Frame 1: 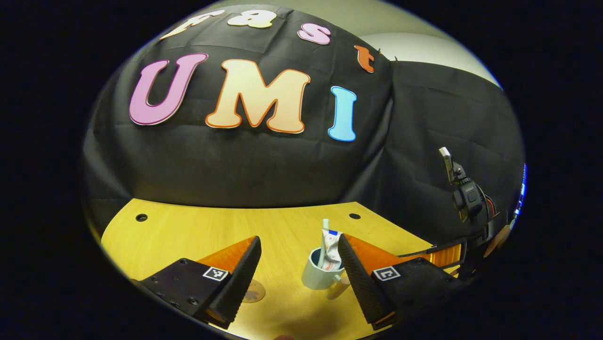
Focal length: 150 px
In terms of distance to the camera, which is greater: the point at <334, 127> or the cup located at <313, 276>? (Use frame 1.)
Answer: point at <334, 127>
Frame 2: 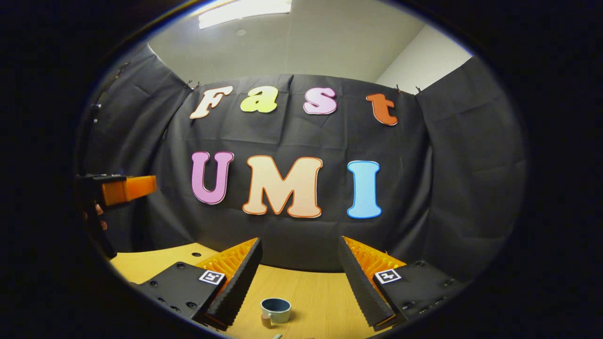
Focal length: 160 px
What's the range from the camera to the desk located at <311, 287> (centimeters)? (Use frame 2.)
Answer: 45.3
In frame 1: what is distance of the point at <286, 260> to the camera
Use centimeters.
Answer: 28.7
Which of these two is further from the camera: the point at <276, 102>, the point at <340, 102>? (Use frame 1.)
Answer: point at <340, 102>
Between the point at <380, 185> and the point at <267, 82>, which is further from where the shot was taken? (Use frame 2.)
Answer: point at <267, 82>
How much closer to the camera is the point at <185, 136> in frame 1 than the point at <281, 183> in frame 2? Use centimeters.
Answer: 35.6
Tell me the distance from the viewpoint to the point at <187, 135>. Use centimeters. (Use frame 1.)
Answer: 34.5
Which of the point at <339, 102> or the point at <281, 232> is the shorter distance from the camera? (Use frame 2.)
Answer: point at <281, 232>
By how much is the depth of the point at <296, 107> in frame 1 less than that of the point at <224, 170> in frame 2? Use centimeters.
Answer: 17.5
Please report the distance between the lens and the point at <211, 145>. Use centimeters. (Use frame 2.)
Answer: 71.4
